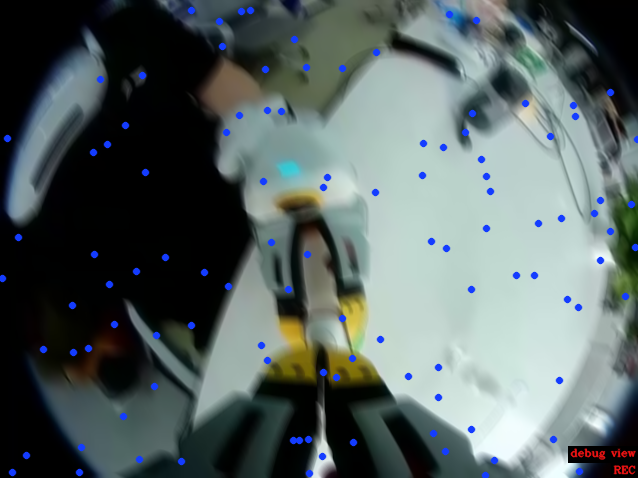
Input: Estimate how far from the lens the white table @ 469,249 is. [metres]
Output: 0.242
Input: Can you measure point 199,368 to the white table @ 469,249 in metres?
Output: 0.451
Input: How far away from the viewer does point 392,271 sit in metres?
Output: 0.238
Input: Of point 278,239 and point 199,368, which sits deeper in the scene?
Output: point 199,368
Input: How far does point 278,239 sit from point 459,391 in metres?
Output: 0.353
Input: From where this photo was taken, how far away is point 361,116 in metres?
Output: 0.248
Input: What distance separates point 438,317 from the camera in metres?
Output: 0.236
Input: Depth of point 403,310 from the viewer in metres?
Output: 0.236
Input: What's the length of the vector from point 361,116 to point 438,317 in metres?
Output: 0.285
